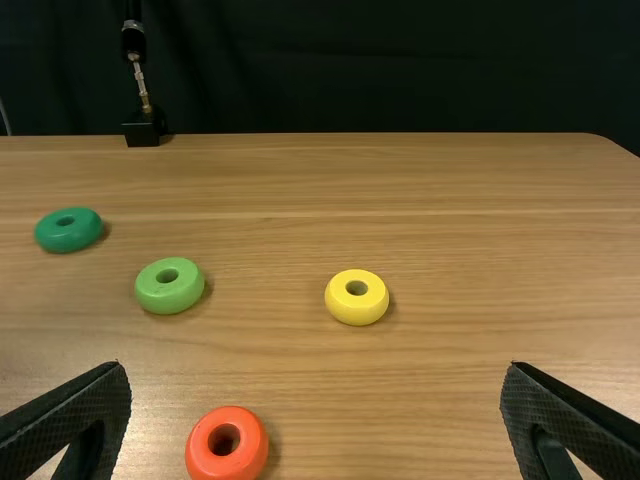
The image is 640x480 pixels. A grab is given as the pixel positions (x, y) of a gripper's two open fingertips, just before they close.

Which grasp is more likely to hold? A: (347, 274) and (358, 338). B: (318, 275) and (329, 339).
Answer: A

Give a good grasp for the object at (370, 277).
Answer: [[312, 298], [400, 308]]

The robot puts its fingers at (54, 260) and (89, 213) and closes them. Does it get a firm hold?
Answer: Yes

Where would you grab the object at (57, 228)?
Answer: [[26, 249], [113, 221]]

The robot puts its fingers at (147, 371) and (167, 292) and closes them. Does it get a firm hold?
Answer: No

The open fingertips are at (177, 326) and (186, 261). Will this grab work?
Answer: Yes

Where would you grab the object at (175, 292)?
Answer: [[124, 306], [216, 278]]

